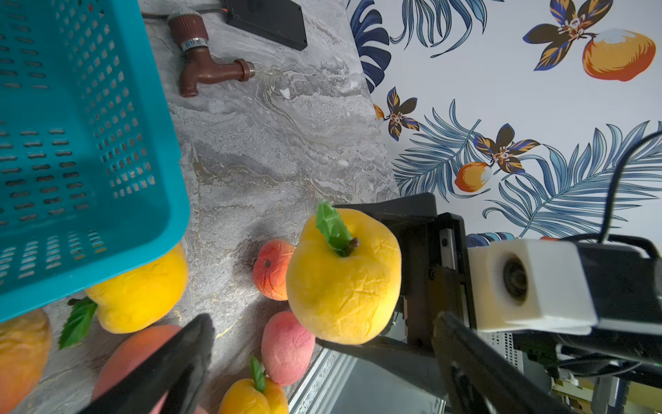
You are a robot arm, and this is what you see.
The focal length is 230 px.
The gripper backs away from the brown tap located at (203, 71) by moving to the right.
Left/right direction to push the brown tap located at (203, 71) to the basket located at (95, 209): left.
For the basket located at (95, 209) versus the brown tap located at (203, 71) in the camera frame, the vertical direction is down.
